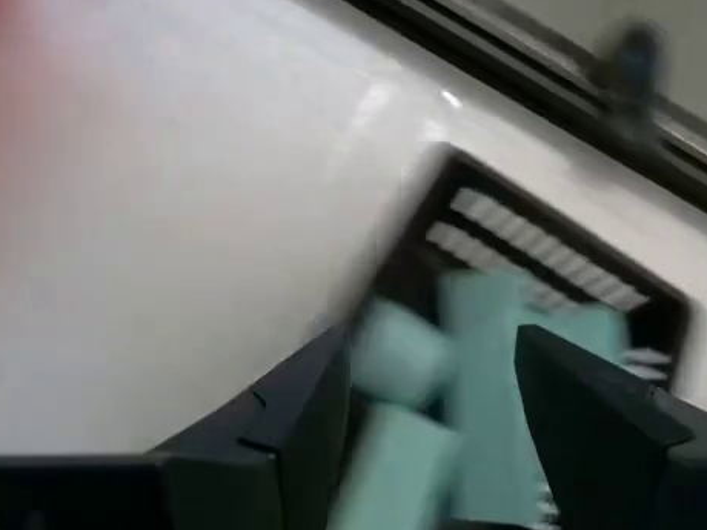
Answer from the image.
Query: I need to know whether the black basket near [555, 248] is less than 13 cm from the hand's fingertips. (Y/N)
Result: Y
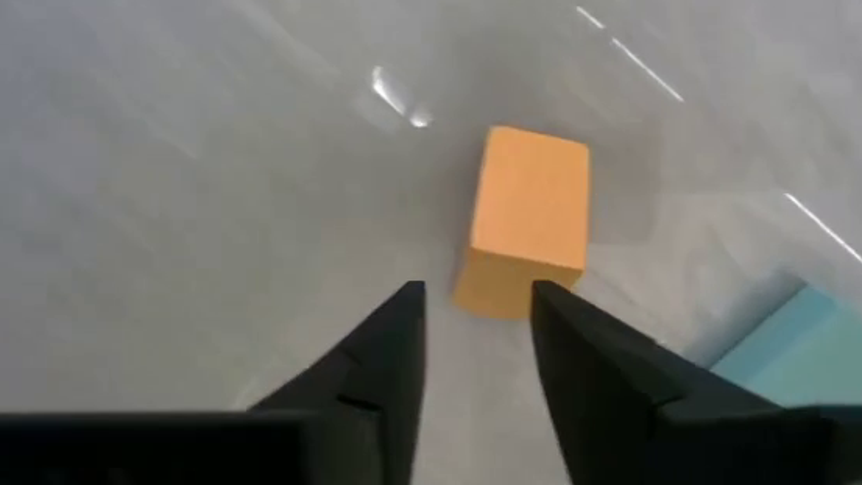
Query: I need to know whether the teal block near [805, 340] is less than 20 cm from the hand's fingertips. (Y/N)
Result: Y
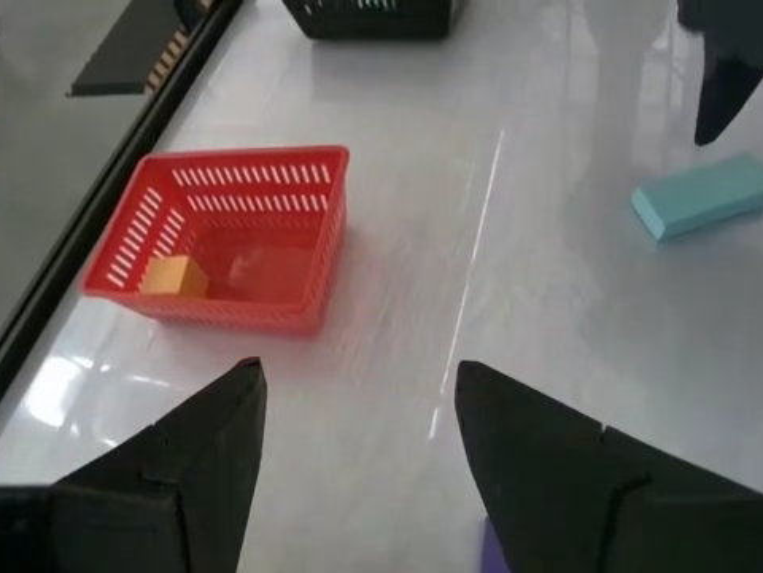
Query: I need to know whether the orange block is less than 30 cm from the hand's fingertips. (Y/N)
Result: Y
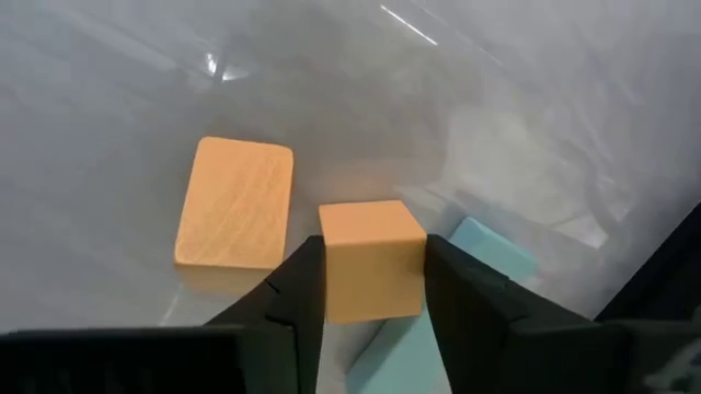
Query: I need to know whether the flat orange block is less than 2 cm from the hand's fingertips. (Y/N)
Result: N
